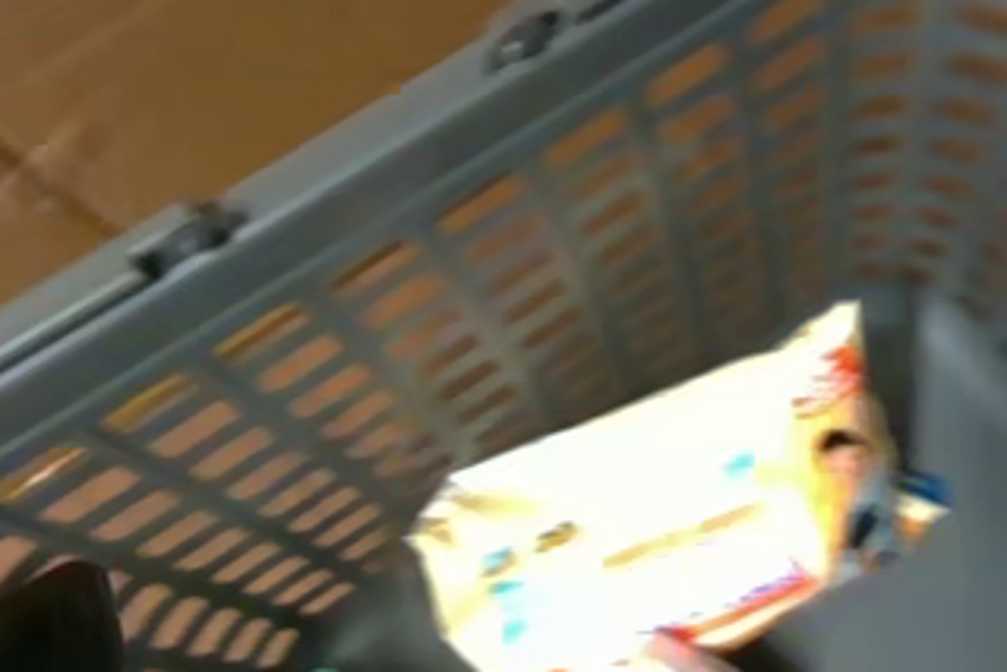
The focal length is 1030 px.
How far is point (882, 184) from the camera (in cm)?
40.7
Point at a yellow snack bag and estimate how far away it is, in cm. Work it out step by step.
Pixel: (655, 525)
Opposite edges: (443, 625), (886, 431)
Apparent span = sqrt((886 - 443)**2 + (625 - 431)**2) = 484 px
Physical span ~ 19.0 cm
Depth = focal length * physical span / apparent span = 1030 * 19.0 / 484 = 40.4 cm
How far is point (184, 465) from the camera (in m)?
0.317
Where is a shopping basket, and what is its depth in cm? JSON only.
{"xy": [958, 83], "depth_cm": 35.0}
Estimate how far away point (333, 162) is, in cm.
26.8
